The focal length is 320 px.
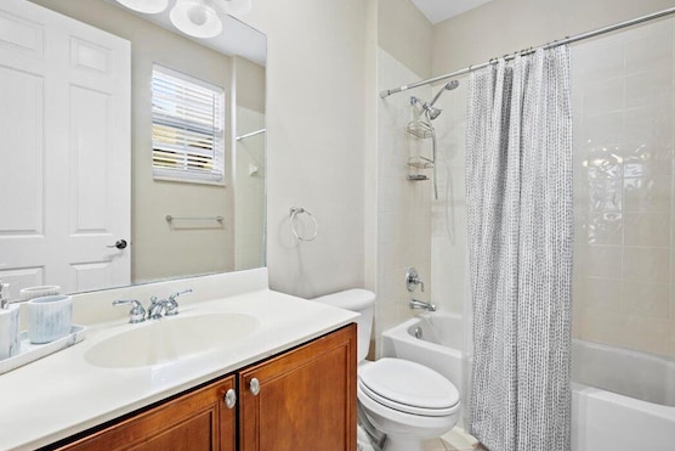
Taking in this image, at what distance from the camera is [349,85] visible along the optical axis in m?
1.86

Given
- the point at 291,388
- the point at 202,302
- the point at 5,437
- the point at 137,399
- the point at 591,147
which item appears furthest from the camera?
the point at 591,147

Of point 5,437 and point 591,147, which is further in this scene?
point 591,147

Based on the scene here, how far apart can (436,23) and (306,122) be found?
165 centimetres

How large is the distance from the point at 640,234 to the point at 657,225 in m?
0.08

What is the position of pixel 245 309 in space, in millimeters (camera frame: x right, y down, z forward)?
(-320, 292, 1147)

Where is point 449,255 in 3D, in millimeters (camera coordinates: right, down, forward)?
(838, 220, 2360)

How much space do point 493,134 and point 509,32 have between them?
114 cm

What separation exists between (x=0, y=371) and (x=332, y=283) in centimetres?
129

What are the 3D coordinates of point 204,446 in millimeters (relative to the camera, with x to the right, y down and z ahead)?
(-277, 461, 698)

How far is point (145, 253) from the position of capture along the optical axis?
1.10 metres

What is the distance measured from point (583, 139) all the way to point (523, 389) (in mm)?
1466

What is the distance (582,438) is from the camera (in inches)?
54.3

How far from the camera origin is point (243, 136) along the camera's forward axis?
54.0 inches

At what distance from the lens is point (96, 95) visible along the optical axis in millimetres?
968

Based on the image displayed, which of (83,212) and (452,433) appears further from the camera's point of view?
(452,433)

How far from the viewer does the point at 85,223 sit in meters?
0.97

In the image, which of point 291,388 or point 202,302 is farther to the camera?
point 202,302

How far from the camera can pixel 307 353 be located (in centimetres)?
93

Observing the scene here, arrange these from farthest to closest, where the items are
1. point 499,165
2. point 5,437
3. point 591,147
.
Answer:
point 591,147, point 499,165, point 5,437

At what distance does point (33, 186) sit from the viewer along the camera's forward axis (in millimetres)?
868

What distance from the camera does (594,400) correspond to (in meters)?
1.34

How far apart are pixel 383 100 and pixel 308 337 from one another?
1.55 meters
